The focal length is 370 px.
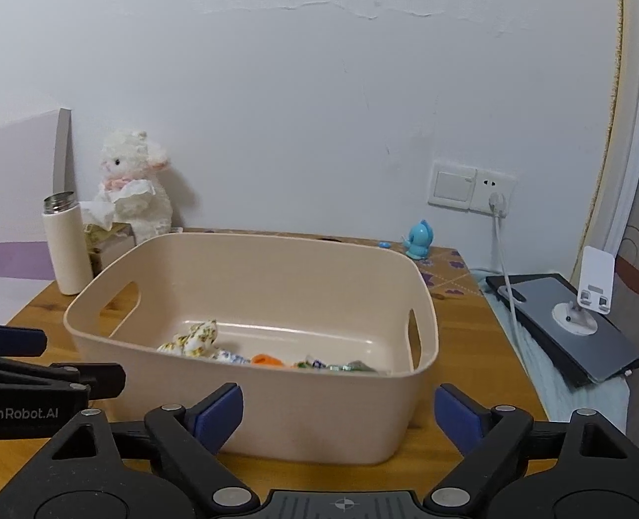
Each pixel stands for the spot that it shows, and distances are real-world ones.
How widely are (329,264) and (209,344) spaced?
0.151m

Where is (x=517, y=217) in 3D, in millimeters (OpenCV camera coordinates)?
(412, -98, 694)

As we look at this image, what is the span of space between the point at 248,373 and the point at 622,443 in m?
0.194

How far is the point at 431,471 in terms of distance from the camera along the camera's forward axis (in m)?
0.264

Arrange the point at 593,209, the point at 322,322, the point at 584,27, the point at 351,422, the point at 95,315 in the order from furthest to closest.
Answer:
the point at 593,209, the point at 584,27, the point at 322,322, the point at 95,315, the point at 351,422

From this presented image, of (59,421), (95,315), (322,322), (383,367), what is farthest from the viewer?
(322,322)

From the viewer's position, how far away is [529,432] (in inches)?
2.92

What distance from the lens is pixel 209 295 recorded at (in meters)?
0.425

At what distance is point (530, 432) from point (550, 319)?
602mm

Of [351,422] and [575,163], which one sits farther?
[575,163]

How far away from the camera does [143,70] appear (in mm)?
613

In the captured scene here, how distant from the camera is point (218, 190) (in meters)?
0.718

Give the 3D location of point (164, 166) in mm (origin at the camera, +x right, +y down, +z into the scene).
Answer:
(-281, -174, 616)

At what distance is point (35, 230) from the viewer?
2.156ft

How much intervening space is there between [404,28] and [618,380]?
0.729m

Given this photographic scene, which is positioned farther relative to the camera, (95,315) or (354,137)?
(354,137)

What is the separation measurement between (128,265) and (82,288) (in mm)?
227

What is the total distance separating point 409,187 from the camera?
2.266 ft

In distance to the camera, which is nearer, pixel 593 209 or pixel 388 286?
pixel 388 286

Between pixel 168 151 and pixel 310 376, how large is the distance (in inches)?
25.00

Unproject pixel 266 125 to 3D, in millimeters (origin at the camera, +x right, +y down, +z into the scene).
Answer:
(-100, -252, 658)

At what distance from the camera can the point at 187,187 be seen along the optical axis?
717 mm

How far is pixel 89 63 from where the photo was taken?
599mm
